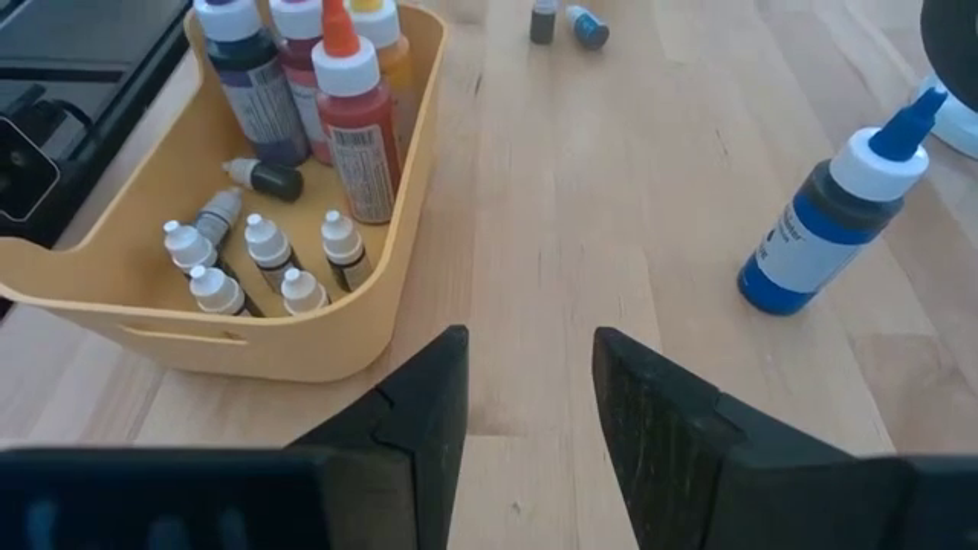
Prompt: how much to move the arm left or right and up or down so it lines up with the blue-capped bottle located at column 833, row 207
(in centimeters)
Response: Right by 12.4cm; up by 1.3cm

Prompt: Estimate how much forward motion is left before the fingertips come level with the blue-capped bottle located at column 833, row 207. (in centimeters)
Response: 9.5cm

